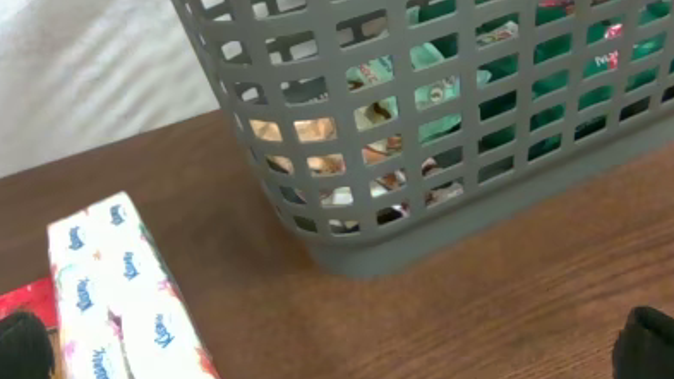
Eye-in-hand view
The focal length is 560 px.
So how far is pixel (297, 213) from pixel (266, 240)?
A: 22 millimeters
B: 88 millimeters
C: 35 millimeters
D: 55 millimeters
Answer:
B
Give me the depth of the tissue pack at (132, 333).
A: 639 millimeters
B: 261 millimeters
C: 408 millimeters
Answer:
B
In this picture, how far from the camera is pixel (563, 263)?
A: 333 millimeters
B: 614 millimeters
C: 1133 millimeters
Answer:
A
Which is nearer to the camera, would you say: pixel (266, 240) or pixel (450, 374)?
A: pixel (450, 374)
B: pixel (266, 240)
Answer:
A
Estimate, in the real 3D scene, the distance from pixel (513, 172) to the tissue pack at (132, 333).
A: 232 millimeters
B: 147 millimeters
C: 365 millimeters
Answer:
A
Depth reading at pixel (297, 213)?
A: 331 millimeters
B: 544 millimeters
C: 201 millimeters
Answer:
A
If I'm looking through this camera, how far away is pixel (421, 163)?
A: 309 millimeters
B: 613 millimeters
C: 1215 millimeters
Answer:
A
